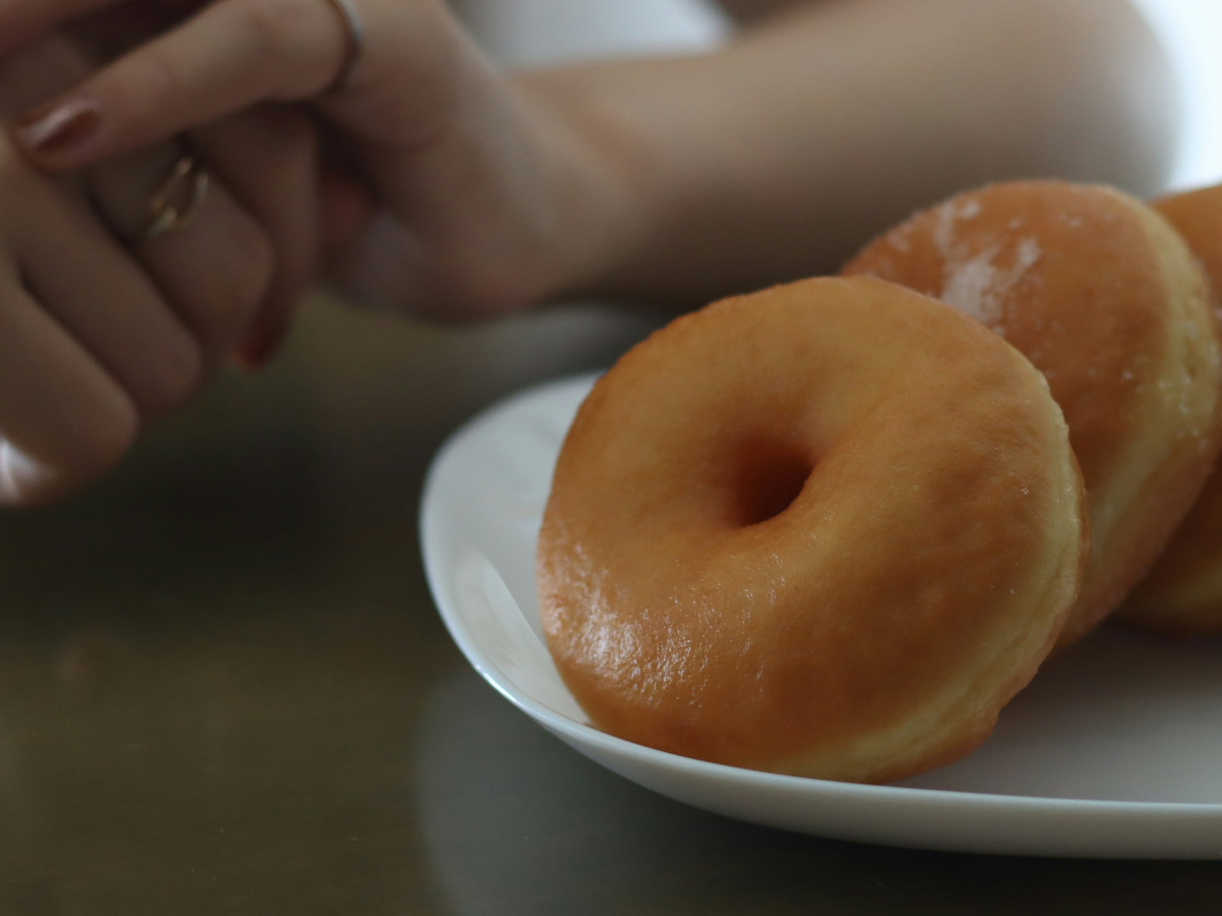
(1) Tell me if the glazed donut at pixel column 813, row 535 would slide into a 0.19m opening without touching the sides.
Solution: yes
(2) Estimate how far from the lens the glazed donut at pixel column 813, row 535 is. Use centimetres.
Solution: 33.9cm
